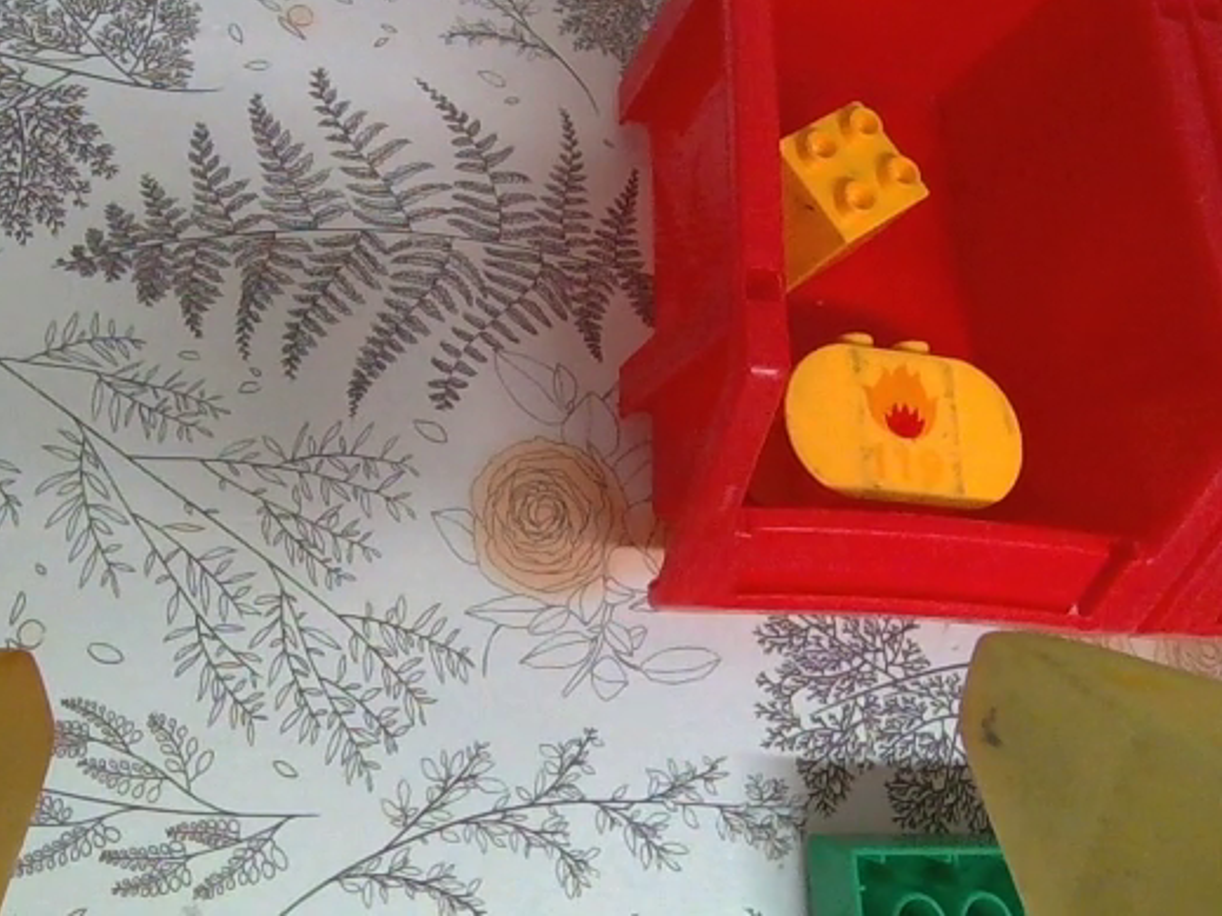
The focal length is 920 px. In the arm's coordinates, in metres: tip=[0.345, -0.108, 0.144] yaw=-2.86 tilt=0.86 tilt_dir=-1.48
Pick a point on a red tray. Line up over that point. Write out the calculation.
Red tray: at (999, 10)
Going straight down, the gripper lands at: (381, 710)
Gap right in the image ≈ 0.162 m
Gap up in the image ≈ 0.180 m
Image right, in the arm's axes = (cos(yaw), sin(yaw)) = (cos(-2.86), sin(-2.86)) = (-0.961, -0.278)
Image up, in the arm's axes = (-sin(yaw), cos(yaw)) = (0.278, -0.961)
Move = gap right × image right + gap up × image up = 0.162 × (-0.961, -0.278) + 0.180 × (0.278, -0.961) = (-0.106, -0.218) m
New position = tip + move = (0.345, -0.108) + (-0.106, -0.218) = (0.239, -0.326) m
Length of the move = √((-0.106)² + (-0.218)²) = 0.242 m
Lined up to begin with (within 0.02 m)? 0.242 ≥ 0.02, so no
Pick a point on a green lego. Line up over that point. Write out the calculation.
Green lego: at (858, 874)
Going straight down, the gripper lands at: (381, 710)
Gap right in the image ≈ 0.101 m
Gap up in the image ≈ -0.035 m
Image right, in the arm's axes = (cos(yaw), sin(yaw)) = (cos(-2.86), sin(-2.86)) = (-0.961, -0.278)
Image up, in the arm's axes = (-sin(yaw), cos(yaw)) = (0.278, -0.961)
Move = gap right × image right + gap up × image up = 0.101 × (-0.961, -0.278) + (-0.035) × (0.278, -0.961) = (-0.107, 0.006) m
New position = tip + move = (0.345, -0.108) + (-0.107, 0.006) = (0.238, -0.102) m
Length of the move = √((-0.107)² + 0.006²) = 0.107 m
Lined up to begin with (within 0.02 m)? 0.107 ≥ 0.02, so no
